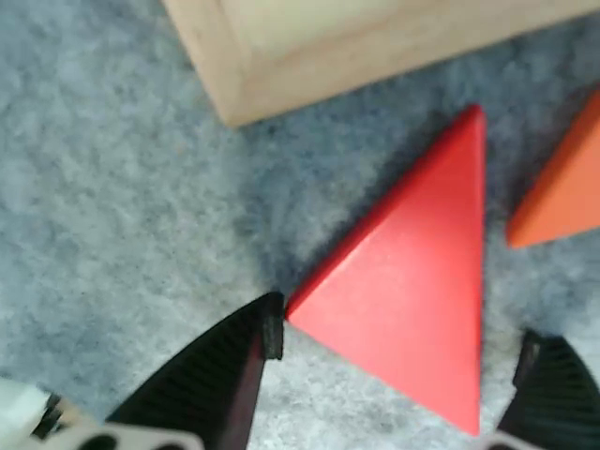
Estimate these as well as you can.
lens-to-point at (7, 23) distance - 9.1 cm
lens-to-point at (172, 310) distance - 12.9 cm
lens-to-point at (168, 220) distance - 11.0 cm
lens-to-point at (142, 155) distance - 10.1 cm
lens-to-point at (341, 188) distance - 9.5 cm
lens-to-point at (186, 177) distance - 10.2 cm
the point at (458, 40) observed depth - 6.8 cm
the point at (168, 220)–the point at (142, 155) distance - 1.8 cm
